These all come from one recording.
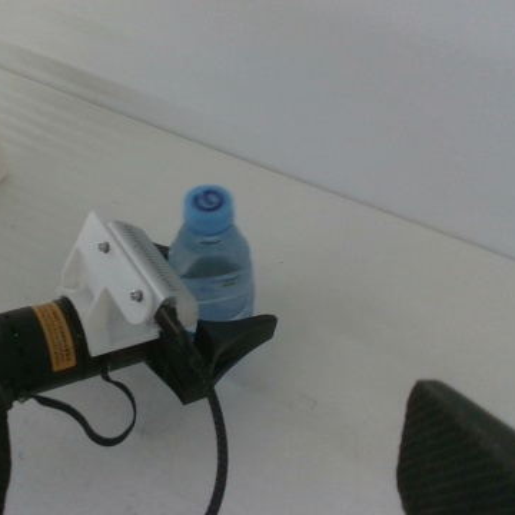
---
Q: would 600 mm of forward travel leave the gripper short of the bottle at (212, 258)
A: No.
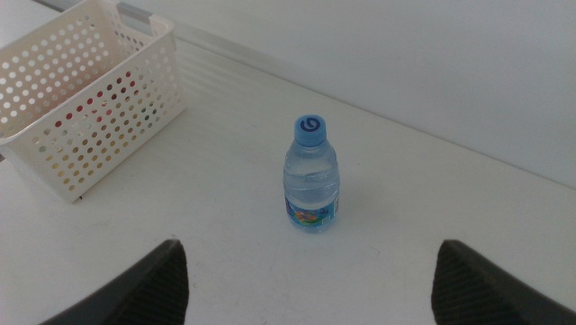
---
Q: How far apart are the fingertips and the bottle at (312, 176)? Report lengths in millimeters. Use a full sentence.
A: The straight-line distance between the gripper tips and the bottle at (312, 176) is 307 mm.
